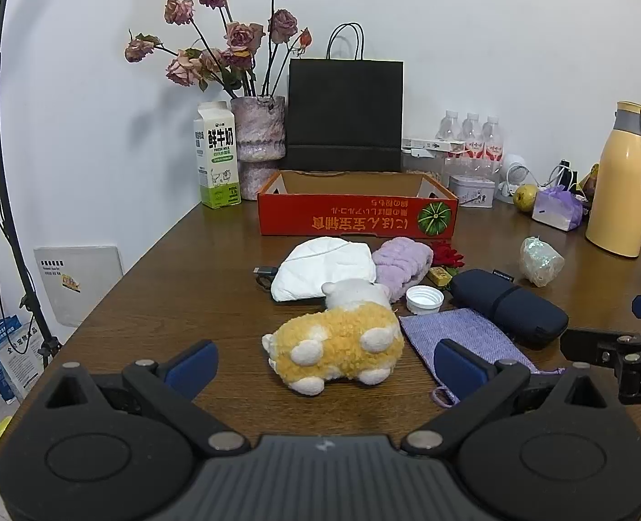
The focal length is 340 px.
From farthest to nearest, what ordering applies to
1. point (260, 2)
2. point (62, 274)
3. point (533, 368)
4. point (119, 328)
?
point (62, 274) → point (260, 2) → point (119, 328) → point (533, 368)

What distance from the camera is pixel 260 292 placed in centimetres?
39.1

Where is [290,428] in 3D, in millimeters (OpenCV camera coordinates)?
(-21, 118, 217)

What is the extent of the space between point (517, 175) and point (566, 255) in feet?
1.219

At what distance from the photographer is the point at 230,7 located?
2.173ft

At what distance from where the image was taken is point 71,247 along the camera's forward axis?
91.3 centimetres

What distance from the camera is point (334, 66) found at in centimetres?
64.8

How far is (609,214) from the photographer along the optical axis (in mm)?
483

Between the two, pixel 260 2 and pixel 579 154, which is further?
pixel 579 154

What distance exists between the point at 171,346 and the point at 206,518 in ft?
0.950

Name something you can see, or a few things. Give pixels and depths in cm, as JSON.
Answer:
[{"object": "red box", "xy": [357, 219], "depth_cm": 53.2}]

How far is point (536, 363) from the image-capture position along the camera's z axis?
0.257 metres

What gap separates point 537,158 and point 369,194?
21.93 inches

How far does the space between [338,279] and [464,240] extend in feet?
0.978

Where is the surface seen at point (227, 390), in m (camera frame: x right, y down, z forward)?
(-0.074, 0.103, 0.249)

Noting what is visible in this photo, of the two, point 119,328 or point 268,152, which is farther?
point 268,152

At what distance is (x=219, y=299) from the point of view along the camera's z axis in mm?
375

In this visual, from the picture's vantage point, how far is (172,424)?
0.206 feet
